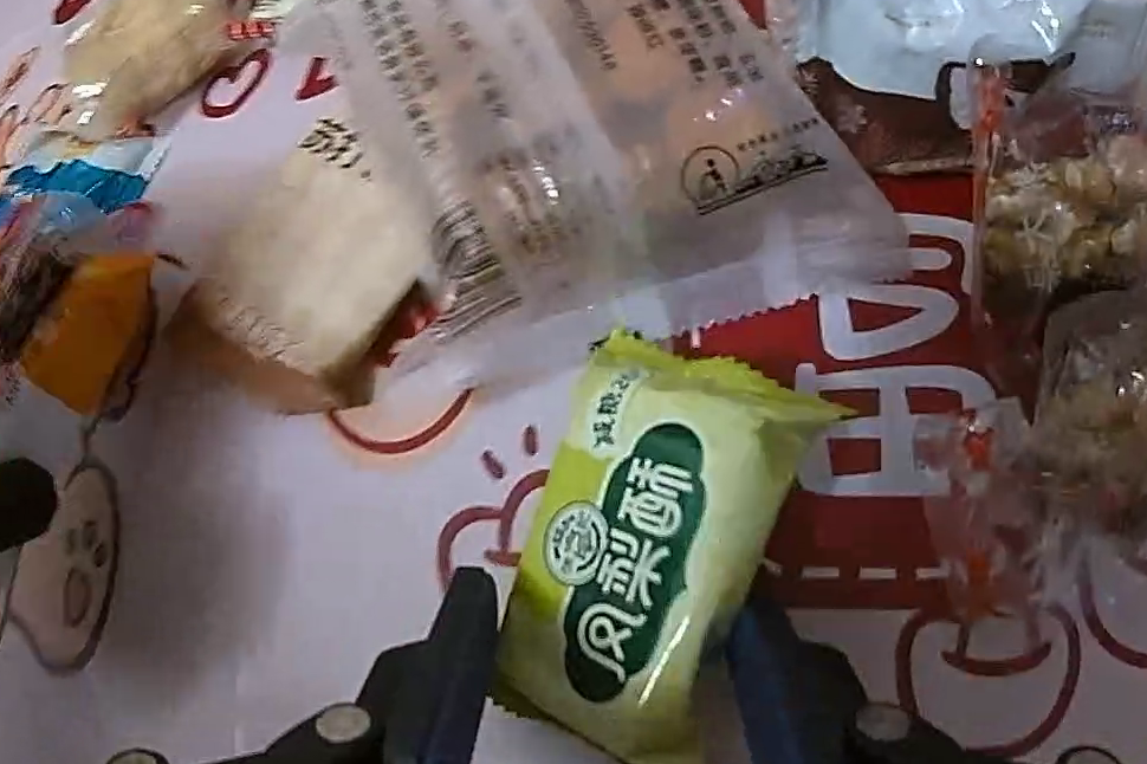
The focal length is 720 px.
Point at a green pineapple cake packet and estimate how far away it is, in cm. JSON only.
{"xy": [641, 542], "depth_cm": 10.8}
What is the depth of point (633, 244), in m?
0.122
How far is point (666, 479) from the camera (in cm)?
10.9
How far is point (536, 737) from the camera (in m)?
0.131
